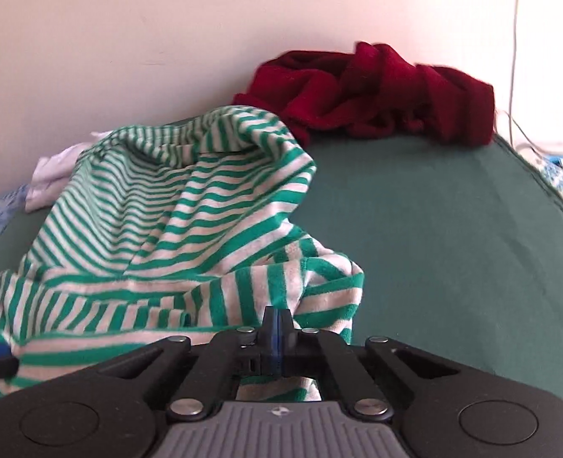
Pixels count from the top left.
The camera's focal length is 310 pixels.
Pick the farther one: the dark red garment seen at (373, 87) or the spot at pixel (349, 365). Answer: Looks like the dark red garment seen at (373, 87).
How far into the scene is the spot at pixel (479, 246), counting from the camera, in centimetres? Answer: Estimated at 19.6 centimetres.
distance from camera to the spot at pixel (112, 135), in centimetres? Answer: Looks like 37.3 centimetres.
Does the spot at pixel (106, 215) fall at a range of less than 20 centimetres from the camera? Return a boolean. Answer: false
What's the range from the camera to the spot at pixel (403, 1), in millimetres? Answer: Its depth is about 414 millimetres.
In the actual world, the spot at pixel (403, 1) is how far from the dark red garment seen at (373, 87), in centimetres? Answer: My estimate is 27.9 centimetres.
